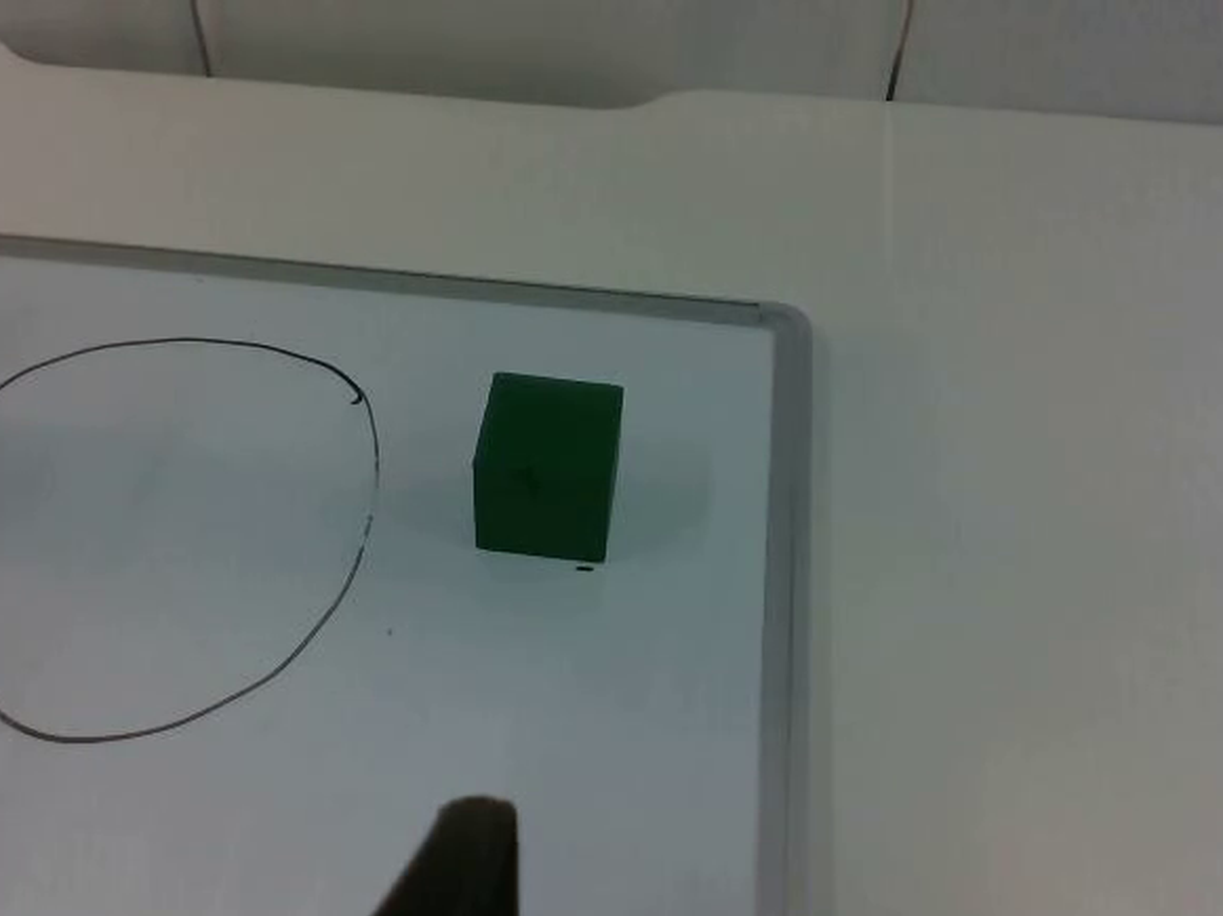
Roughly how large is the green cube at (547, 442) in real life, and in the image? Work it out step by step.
Physical size ≈ 6.6 cm
Endpoints: (535, 555), (555, 377)
Apparent size = sqrt((555 - 535)^2 + (555 - 377)^2) = 179 px
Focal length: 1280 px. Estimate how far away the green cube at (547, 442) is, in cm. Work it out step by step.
Depth = focal length * physical size / apparent size = 1280 * 6.6 / 179 = 47.2 cm
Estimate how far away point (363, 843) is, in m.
0.404
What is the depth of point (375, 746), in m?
0.427
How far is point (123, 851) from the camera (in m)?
0.402
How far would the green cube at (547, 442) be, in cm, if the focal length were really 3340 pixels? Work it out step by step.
Depth = focal length * physical size / apparent size = 3340 * 6.6 / 179 = 123.2 cm
